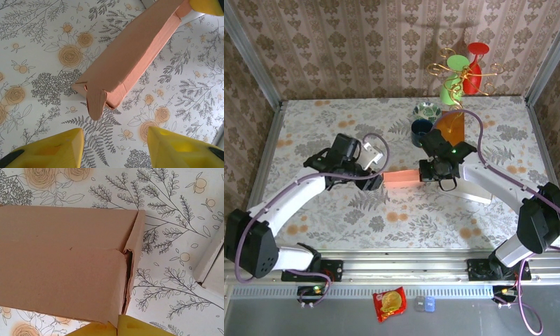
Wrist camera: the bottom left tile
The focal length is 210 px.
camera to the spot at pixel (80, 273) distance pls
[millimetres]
90 millimetres
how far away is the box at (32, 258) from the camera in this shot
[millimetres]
98 millimetres
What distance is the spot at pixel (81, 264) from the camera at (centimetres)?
9.4 centimetres
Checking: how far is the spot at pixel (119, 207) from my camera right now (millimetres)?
207 millimetres
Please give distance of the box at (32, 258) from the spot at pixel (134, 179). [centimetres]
13.9 centimetres
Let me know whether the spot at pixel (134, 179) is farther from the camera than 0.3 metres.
No
